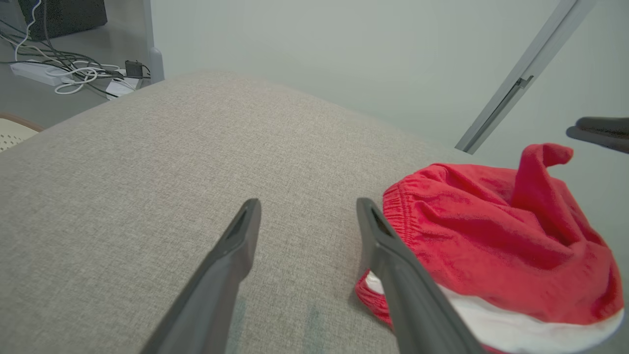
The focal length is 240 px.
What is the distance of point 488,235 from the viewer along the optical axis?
16.1 cm

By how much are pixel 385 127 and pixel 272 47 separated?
432mm

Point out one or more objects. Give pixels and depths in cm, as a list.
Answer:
- garment (491, 236): 16.1 cm

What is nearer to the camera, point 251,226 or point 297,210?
point 251,226

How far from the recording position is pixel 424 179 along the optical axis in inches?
6.87

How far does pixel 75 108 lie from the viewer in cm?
84.5

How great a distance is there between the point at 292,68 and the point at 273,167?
0.532 meters

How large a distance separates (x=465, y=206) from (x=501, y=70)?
2.030 feet

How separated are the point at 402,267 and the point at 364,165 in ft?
0.714

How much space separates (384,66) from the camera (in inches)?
24.87

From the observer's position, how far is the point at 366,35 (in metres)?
0.597

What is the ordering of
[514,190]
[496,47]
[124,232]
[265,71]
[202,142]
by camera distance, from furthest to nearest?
[265,71] > [496,47] > [202,142] > [514,190] > [124,232]

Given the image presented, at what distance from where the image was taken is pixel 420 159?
1.102 feet

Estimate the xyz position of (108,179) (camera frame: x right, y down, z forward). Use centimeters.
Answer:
(-16.1, 0.6, 18.7)

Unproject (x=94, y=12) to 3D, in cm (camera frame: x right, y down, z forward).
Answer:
(-127.9, -93.9, 133.8)

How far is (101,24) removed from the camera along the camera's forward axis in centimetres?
142.7

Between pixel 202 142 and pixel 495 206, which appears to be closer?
pixel 495 206

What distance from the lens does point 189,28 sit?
677mm
